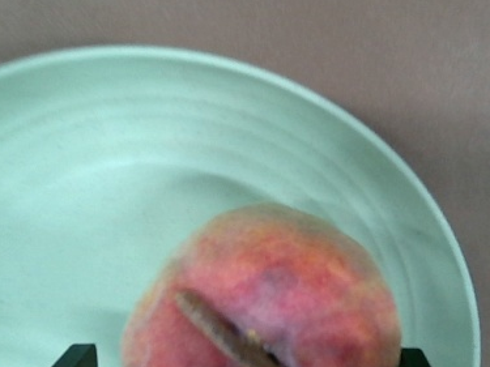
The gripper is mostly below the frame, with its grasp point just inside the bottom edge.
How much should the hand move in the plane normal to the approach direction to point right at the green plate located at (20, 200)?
Left 0.078m, up 0.050m.

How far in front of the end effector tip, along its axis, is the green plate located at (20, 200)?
0.012m.

